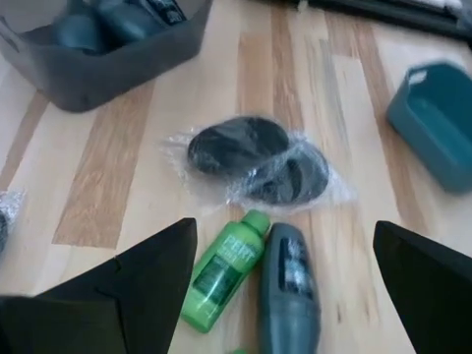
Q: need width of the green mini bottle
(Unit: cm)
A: 3.4 centimetres.
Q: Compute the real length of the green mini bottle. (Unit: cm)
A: 10.0 centimetres.
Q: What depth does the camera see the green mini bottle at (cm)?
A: 23.5 centimetres.
